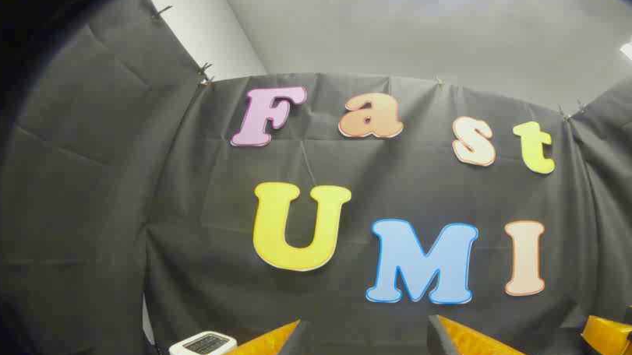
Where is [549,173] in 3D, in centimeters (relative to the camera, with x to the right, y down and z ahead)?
(102.8, -7.4, 75.5)

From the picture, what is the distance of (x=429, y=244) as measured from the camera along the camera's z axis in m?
0.745

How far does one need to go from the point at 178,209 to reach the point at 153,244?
0.229 m

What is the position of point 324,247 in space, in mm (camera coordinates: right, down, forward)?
(24, 260, 794)

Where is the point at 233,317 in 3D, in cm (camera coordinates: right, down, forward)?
(-34.1, 56.8, 76.4)

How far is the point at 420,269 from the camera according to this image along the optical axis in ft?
2.333

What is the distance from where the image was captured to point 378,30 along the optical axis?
73.14 inches

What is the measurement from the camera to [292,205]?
881 mm

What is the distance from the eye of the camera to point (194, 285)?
2.690 feet

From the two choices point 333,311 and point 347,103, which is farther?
point 347,103

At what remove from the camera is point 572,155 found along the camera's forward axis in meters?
0.759

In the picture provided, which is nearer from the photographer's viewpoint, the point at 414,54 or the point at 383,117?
the point at 383,117

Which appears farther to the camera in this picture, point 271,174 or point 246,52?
point 246,52

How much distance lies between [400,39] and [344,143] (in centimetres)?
170.9

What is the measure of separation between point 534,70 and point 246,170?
2632mm

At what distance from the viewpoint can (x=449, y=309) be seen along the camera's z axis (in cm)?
64.2

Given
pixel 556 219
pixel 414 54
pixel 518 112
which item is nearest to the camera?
pixel 556 219

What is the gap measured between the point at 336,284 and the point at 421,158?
1.994 ft

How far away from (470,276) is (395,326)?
330mm

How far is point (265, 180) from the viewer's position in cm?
93.9

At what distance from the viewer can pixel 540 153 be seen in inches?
32.06

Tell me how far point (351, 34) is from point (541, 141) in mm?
1901

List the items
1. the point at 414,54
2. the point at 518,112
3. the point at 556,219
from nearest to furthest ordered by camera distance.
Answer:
1. the point at 556,219
2. the point at 518,112
3. the point at 414,54
